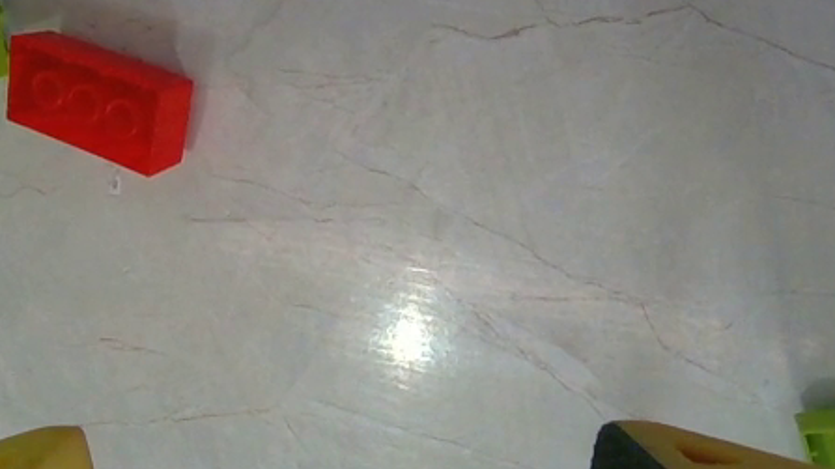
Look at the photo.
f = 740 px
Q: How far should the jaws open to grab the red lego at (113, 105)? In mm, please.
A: I'd say 34 millimetres.
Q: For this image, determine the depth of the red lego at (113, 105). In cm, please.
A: 24.5 centimetres, roughly.
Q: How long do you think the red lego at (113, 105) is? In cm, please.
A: 6.6 centimetres end to end.
